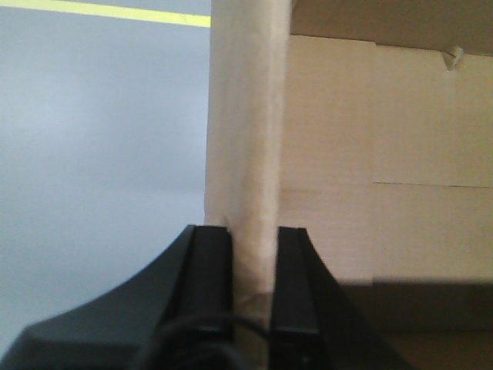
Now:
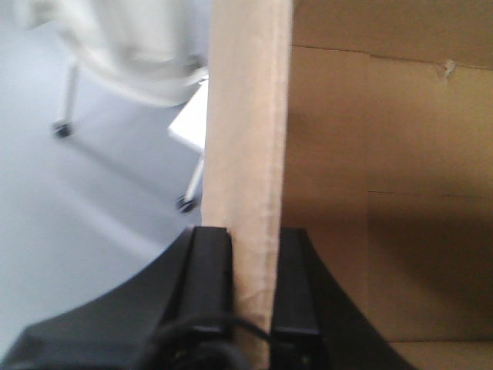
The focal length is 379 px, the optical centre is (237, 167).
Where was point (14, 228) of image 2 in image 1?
[25, 206]
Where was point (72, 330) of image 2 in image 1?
on the gripper
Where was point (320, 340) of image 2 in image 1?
on the gripper
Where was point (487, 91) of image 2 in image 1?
out of view
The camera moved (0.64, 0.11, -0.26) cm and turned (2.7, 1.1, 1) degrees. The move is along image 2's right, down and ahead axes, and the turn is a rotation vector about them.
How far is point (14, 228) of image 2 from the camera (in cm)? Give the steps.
Match in image 1: (25, 206)
Lens distortion: small
With the camera's turn undone = (25, 206) rotated by (-2.7, -1.1, -1) degrees = (15, 229)
Parallax in x = 15 - 14 = 1 px, too small to triangulate
Depth by eye ~ 114.8 cm
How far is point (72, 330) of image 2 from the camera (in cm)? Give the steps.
Match in image 1: it moves with the camera, so can't triangulate
Depth by eye ~ 6.3 cm
